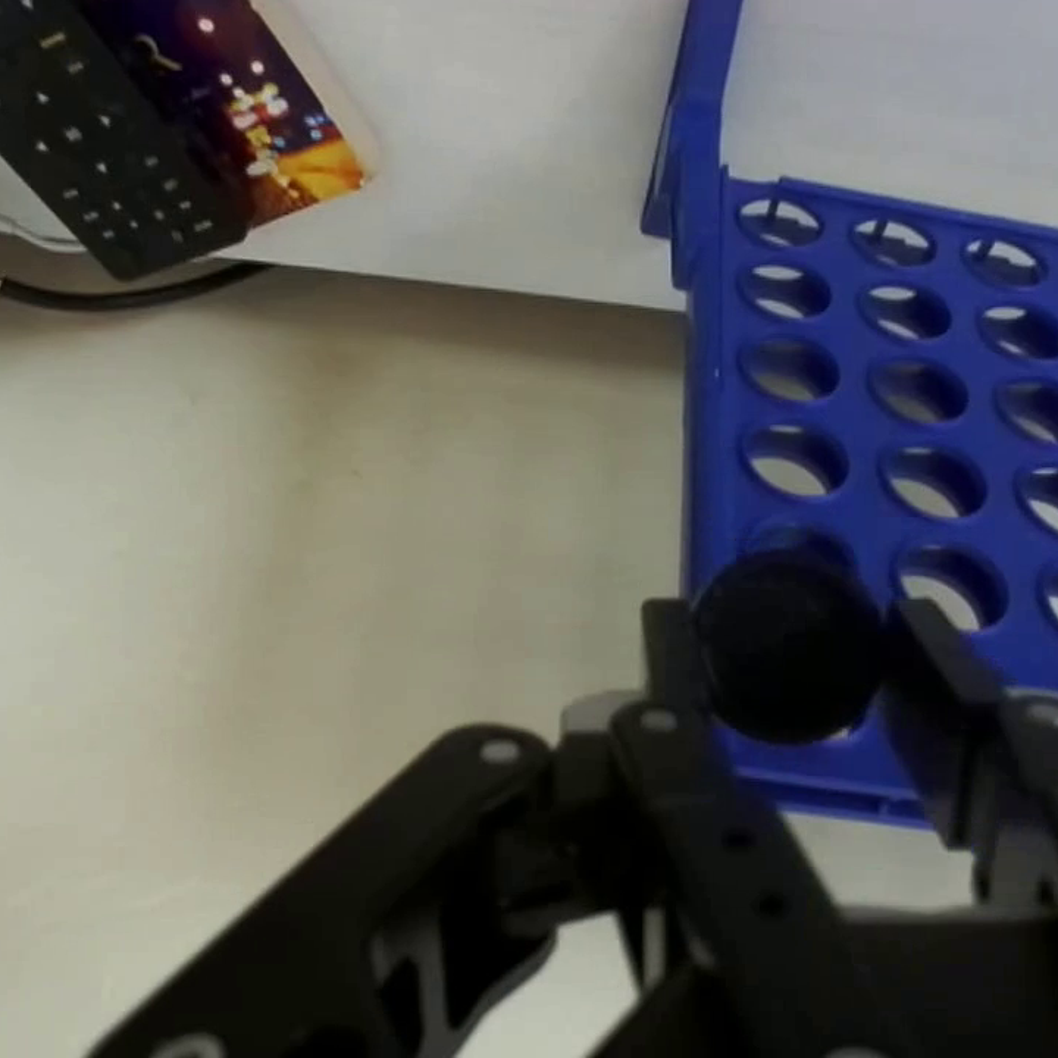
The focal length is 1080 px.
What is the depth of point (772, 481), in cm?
24.6
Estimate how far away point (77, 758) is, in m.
0.342
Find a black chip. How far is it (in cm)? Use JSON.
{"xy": [788, 647], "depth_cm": 16.4}
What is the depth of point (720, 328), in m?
0.258
